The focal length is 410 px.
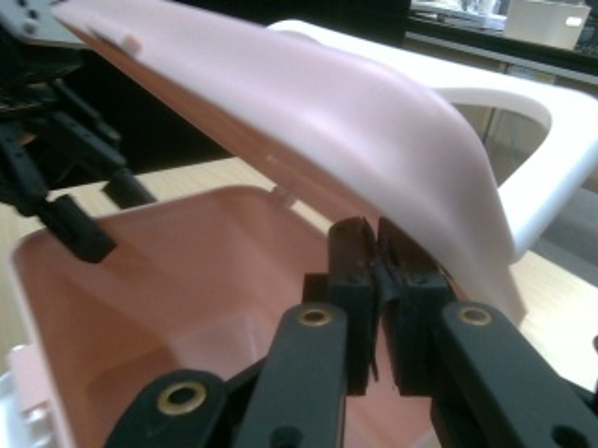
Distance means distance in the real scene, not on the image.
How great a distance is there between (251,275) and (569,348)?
0.955 feet

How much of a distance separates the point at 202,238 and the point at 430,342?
245 millimetres

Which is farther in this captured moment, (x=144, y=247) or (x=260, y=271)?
(x=260, y=271)

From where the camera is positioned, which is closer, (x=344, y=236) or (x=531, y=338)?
(x=344, y=236)

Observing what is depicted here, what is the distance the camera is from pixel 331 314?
71 mm

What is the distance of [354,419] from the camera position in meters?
0.270

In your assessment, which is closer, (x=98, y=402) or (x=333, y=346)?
(x=333, y=346)

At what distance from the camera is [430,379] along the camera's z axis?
0.077m

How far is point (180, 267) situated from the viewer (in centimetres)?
30.3

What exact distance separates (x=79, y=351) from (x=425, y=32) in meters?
1.472

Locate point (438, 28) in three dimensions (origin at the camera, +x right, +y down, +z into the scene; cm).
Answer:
(47.7, -66.9, 134.9)

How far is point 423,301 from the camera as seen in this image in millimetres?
76

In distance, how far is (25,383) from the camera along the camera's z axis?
161 mm

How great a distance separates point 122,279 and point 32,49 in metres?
0.142

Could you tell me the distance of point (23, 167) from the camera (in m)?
0.224

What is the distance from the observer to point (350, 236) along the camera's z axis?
9.7 centimetres

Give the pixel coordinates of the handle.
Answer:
[555, 140]

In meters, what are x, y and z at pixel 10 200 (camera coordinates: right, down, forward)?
(-0.149, -0.012, 0.221)
